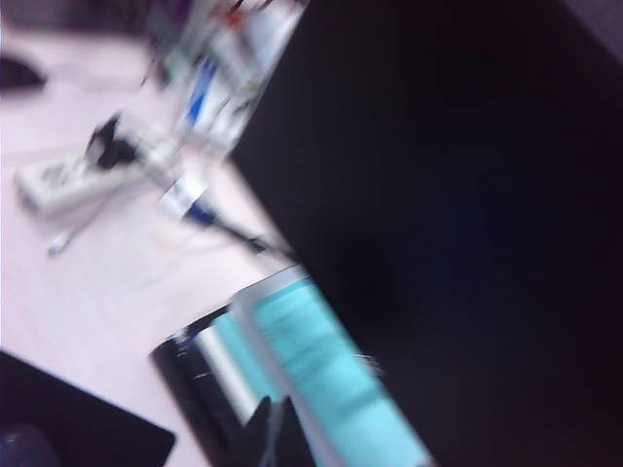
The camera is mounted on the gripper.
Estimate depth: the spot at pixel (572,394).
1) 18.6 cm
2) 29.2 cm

2)

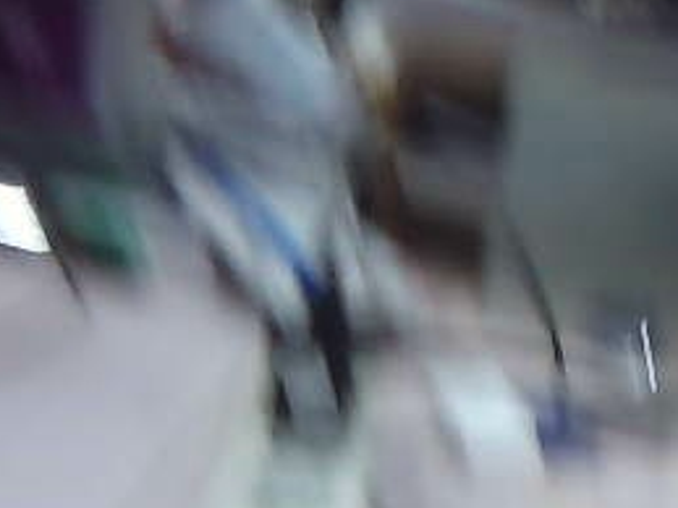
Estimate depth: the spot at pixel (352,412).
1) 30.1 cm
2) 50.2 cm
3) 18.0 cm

2)

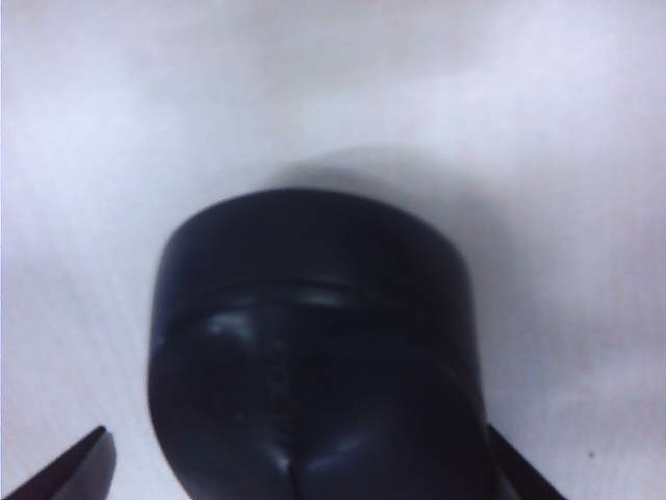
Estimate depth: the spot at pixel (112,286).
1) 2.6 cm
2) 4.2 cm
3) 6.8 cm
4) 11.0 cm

4)

